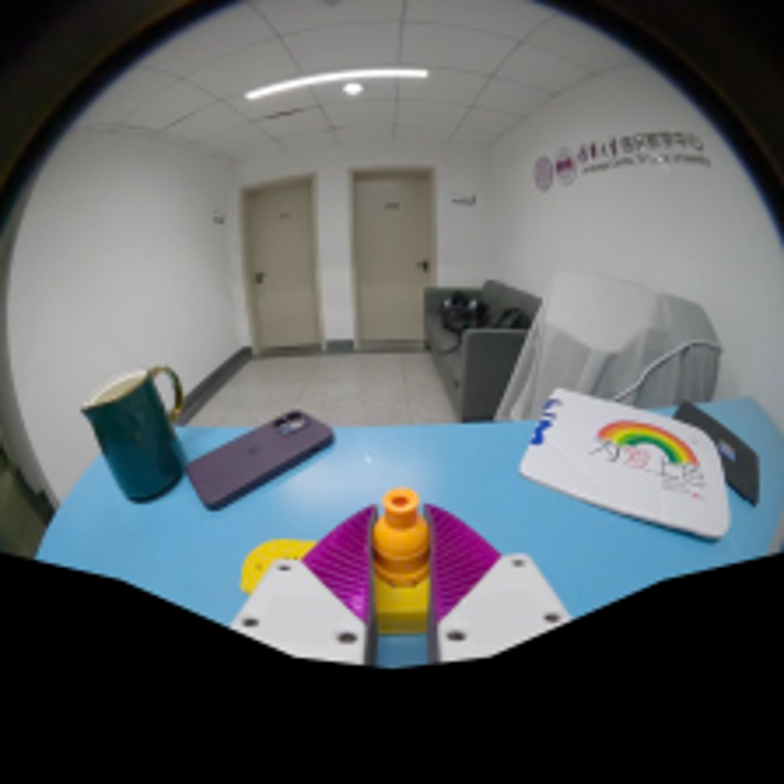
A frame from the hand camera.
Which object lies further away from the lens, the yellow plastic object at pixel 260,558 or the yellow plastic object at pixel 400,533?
The yellow plastic object at pixel 260,558 is deeper.

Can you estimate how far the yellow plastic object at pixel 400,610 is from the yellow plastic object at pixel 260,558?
Close to 9.4 centimetres.

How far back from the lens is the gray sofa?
About 158.8 centimetres.

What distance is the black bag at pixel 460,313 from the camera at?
Estimated at 245.1 centimetres.

